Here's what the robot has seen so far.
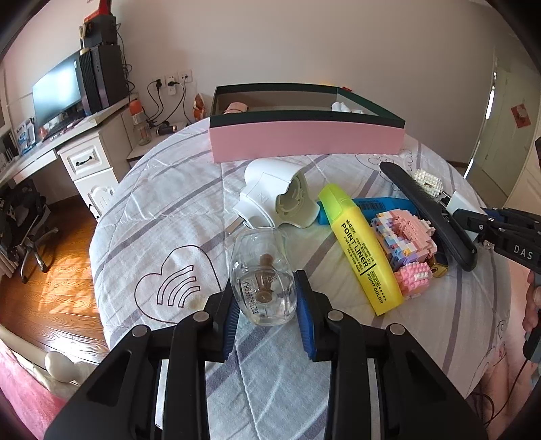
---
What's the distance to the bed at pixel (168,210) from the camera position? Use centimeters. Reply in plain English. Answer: Estimated at 17.8 cm.
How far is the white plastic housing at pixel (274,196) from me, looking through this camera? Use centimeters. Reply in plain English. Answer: 13.9 cm.
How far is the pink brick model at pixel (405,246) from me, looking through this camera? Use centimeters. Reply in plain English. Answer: 12.2 cm, roughly.
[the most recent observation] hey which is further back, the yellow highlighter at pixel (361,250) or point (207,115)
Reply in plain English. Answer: That would be point (207,115).
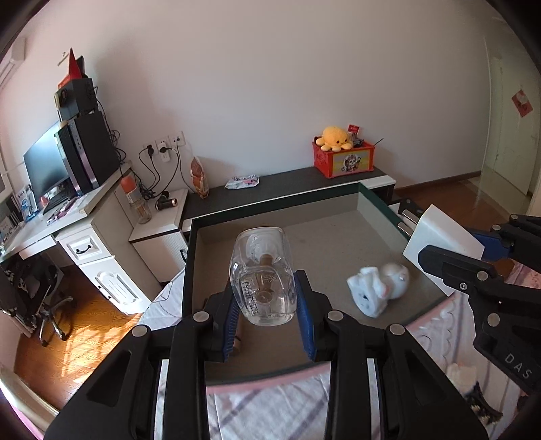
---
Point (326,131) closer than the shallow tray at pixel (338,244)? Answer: no
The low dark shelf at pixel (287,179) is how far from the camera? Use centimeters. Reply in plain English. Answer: Depth: 116.7 cm.
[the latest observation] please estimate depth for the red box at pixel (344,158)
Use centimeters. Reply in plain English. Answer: The red box at pixel (344,158) sits about 105.9 cm away.
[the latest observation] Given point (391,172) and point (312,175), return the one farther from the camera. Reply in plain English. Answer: point (391,172)
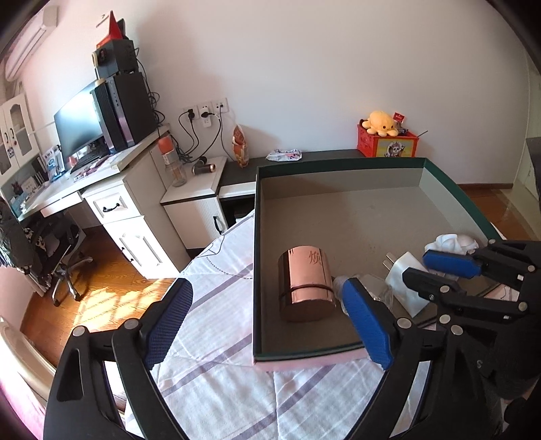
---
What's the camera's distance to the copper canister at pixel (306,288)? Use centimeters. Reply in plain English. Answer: That's 14.7 cm.
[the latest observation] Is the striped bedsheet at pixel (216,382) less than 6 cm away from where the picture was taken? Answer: no
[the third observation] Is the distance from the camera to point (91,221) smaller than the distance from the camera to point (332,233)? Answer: no
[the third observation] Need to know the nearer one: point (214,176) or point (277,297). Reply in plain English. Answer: Point (277,297), by the look of it.
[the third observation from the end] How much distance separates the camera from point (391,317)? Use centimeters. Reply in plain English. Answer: 10.8 cm.
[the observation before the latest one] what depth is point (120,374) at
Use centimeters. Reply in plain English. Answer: It's roughly 4.4 cm from the lens.
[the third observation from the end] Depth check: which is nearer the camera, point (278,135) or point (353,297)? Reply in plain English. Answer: Point (353,297), I think.
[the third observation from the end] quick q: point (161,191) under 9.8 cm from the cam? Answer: no
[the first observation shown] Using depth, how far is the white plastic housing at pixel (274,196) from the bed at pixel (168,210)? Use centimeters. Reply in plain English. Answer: About 10.3 cm.
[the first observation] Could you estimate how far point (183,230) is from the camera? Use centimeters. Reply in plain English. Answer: Looks like 16.1 cm.
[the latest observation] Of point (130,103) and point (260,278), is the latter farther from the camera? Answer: no
